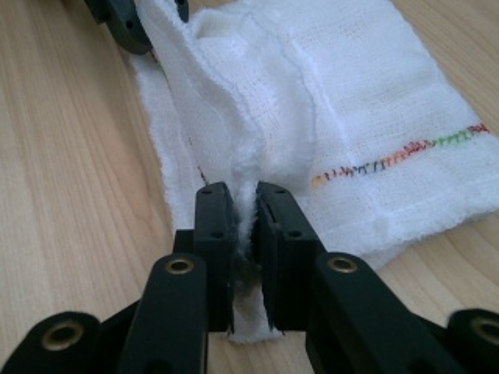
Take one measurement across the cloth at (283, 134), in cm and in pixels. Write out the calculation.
Physical size: about 13.1 cm
Endpoints: (152, 134), (493, 134)
Apparent size = 493 - 152 = 341 px
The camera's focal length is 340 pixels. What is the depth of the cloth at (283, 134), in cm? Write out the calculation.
Depth = focal length * physical size / apparent size = 340 * 13.1 / 341 = 13.1 cm
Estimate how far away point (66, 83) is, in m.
0.16
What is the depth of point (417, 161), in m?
0.12
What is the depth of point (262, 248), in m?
0.09
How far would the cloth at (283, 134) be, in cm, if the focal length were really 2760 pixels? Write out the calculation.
Depth = focal length * physical size / apparent size = 2760 * 13.1 / 341 = 106.0 cm
